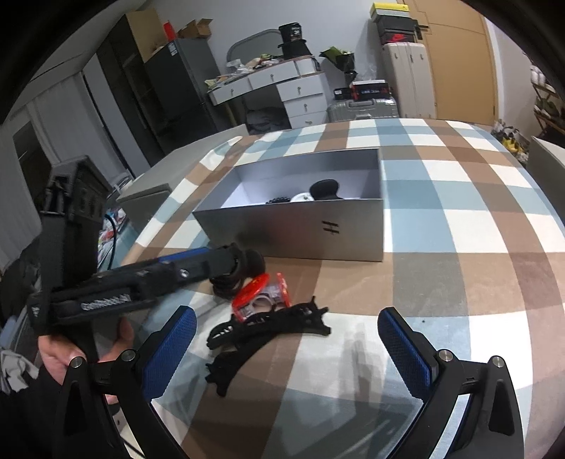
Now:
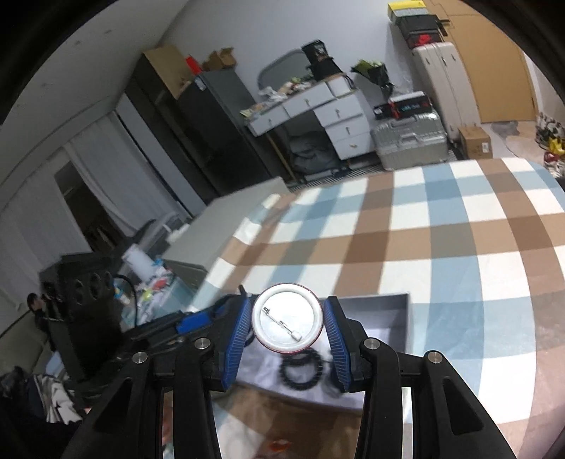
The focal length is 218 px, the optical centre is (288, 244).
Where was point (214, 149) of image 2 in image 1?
[172, 115]
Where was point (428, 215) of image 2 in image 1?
[379, 141]
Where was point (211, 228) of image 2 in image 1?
[173, 163]
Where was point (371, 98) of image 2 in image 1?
[333, 83]
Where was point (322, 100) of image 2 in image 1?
[286, 77]
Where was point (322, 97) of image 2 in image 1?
[287, 74]
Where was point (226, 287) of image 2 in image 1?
[190, 200]
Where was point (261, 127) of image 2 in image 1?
[222, 96]
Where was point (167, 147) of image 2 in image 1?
[125, 111]
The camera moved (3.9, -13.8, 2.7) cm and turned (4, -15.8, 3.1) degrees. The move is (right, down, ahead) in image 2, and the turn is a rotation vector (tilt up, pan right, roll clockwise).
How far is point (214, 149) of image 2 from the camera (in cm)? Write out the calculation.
Match in image 1: (172, 115)
Lens distortion: too large to triangulate
Depth by eye ≈ 201.0 cm
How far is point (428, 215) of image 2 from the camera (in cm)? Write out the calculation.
Match in image 1: (379, 141)
Lens distortion: too large to triangulate
Depth by eye ≈ 27.8 cm
